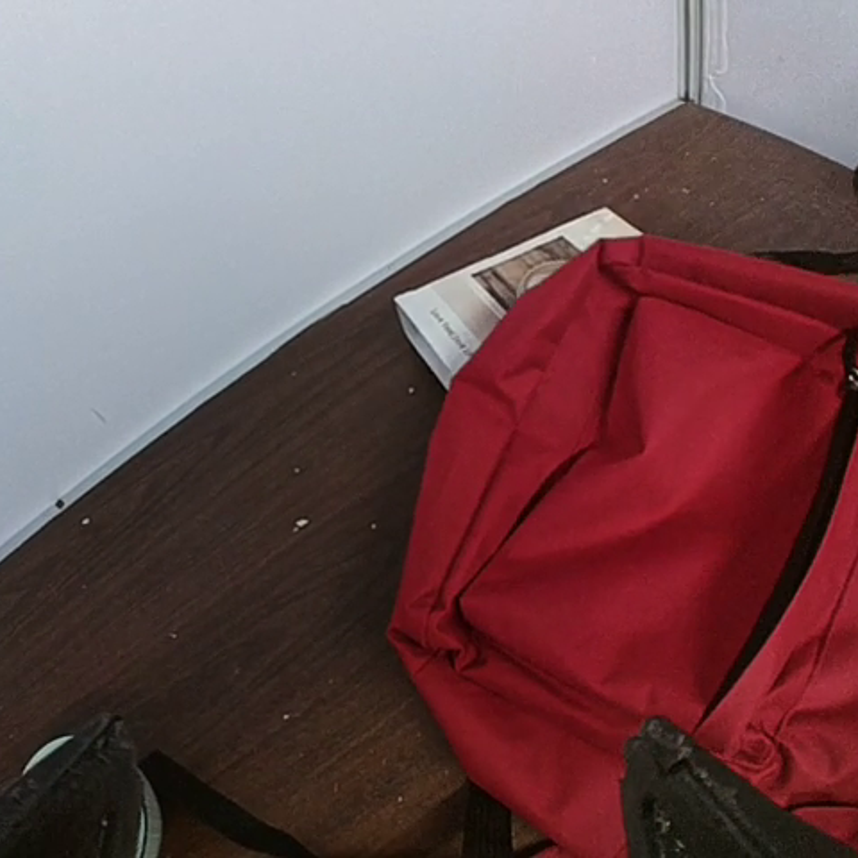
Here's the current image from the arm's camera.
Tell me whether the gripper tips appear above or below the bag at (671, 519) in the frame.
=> below
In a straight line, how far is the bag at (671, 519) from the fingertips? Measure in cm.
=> 25.7
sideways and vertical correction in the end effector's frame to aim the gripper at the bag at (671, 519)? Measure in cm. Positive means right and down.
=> 15.6, 7.0
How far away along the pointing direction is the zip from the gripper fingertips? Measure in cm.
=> 18.7
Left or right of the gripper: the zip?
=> right
